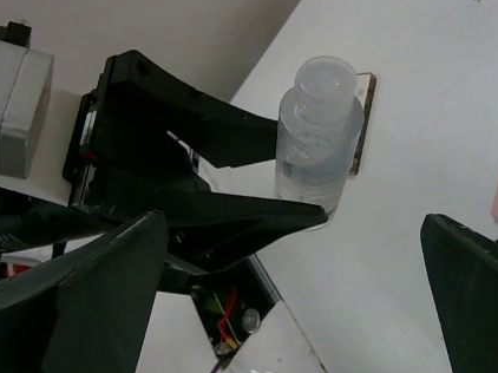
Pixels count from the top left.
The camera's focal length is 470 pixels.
By how much should the gripper move forward to bring its tips level with the white bottle @ (x=321, y=116)? Answer: 7.0cm
Operator check: the white bottle @ (x=321, y=116) left or right of TCP? Answer: right
